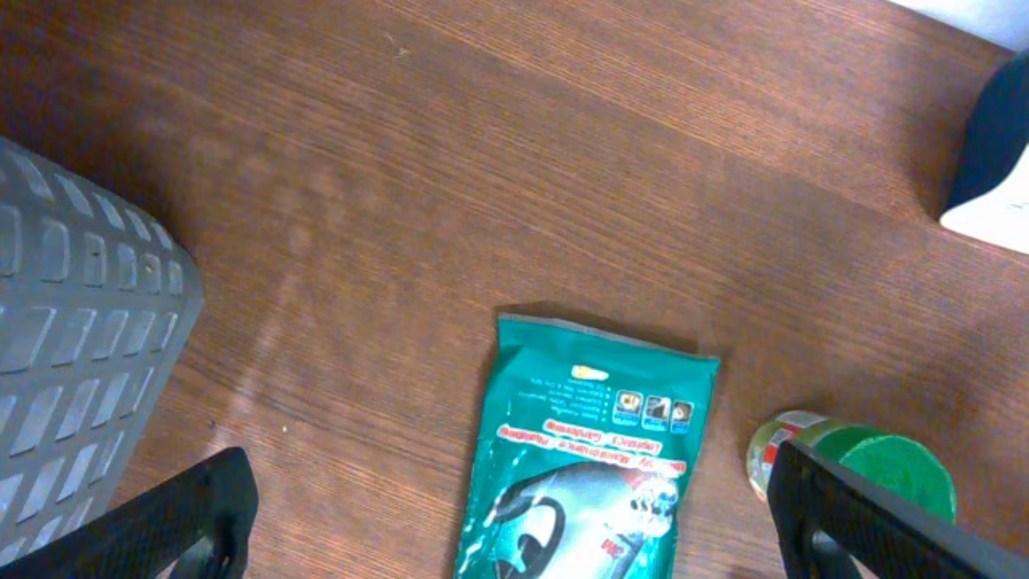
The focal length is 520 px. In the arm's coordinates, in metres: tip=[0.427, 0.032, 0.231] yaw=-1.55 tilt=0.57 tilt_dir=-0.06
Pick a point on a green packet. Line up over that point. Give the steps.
Green packet: at (598, 396)
Spot straight below the gripper: (495, 385)
Error right in the image ≈ 0.061 m
Error up in the image ≈ -0.005 m
Image right, in the arm's axes = (cos(yaw), sin(yaw)) = (cos(-1.55), sin(-1.55)) = (0.021, -1.000)
Image up, in the arm's axes = (-sin(yaw), cos(yaw)) = (1.000, 0.021)
Move = error right × image right + error up × image up = 0.061 × (0.021, -1.000) + (-0.005) × (1.000, 0.021) = (-0.004, -0.061) m
Target = tip + move = (0.427, 0.032) + (-0.004, -0.061) = (0.423, -0.029) m
Distance to move = √((-0.004)² + (-0.061)²) = 0.061 m
Lined up already (within 0.02 m)? 0.061 ≥ 0.02, so no
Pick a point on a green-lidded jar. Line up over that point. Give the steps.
Green-lidded jar: at (877, 452)
Spot straight below the gripper: (495, 385)
Error right in the image ≈ 0.187 m
Error up in the image ≈ -0.028 m
Image right, in the arm's axes = (cos(yaw), sin(yaw)) = (cos(-1.55), sin(-1.55)) = (0.021, -1.000)
Image up, in the arm's axes = (-sin(yaw), cos(yaw)) = (1.000, 0.021)
Move = error right × image right + error up × image up = 0.187 × (0.021, -1.000) + (-0.028) × (1.000, 0.021) = (-0.024, -0.188) m
Target = tip + move = (0.427, 0.032) + (-0.024, -0.188) = (0.403, -0.156) m
Distance to move = √((-0.024)² + (-0.188)²) = 0.190 m
Lined up already (within 0.02 m)? 0.190 ≥ 0.02, so no
